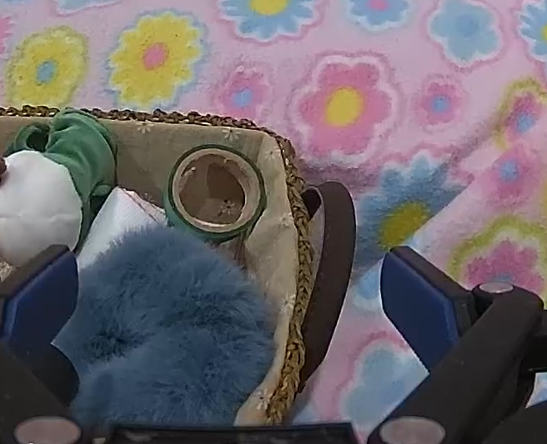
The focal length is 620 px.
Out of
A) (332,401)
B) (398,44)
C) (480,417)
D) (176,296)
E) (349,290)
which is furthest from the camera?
(398,44)

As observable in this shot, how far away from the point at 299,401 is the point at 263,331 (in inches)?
2.76

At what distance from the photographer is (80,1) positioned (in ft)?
1.206

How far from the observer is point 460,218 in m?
0.300

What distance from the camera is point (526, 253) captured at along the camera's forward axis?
30.2 cm

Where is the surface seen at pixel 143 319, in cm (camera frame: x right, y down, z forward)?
(-5.0, 3.9, 23.6)

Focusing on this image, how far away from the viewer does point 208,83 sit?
0.333 meters

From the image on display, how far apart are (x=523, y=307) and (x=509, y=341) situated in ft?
0.038

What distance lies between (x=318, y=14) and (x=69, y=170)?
0.590 ft

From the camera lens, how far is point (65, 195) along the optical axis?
0.889 ft

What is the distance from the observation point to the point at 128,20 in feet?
1.150

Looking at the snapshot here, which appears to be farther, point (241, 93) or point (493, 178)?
point (241, 93)

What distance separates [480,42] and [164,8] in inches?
7.54

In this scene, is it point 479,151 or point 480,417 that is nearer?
point 480,417

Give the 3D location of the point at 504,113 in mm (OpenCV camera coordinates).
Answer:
(126, -55, 319)

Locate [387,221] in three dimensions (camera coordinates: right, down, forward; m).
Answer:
(0.058, 0.000, 0.317)

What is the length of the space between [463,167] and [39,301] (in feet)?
0.829

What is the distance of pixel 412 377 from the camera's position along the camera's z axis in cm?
28.4

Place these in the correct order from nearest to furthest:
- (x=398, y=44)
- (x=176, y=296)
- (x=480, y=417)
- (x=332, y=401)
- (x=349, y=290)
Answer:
(x=480, y=417)
(x=176, y=296)
(x=332, y=401)
(x=349, y=290)
(x=398, y=44)

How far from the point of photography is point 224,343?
0.223 metres

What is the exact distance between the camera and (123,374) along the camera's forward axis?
21.8cm

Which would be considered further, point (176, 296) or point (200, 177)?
point (200, 177)

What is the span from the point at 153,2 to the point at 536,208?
10.00 inches
